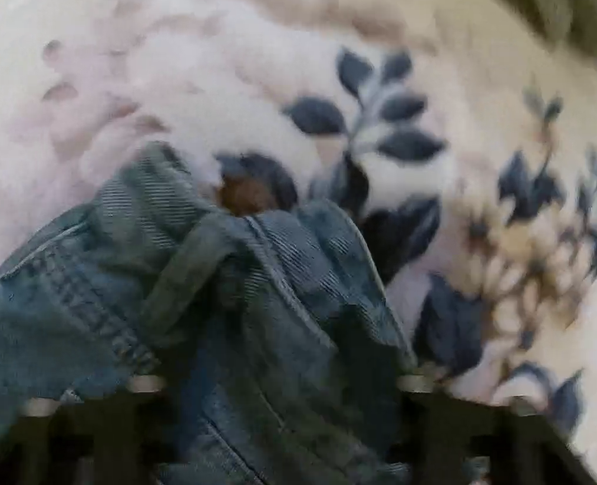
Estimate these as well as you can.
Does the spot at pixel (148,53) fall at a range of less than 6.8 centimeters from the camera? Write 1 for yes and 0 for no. 0
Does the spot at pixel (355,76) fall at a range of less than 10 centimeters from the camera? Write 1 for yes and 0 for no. 0
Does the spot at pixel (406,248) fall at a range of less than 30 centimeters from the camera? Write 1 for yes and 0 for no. 1
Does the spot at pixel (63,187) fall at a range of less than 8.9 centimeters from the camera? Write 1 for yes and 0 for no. 0
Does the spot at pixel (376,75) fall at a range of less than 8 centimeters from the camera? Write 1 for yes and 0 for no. 0
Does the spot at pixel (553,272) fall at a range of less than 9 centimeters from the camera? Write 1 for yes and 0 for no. 0
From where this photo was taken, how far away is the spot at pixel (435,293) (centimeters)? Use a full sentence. Looking through the camera, the spot at pixel (435,293) is about 16.6 centimeters away.
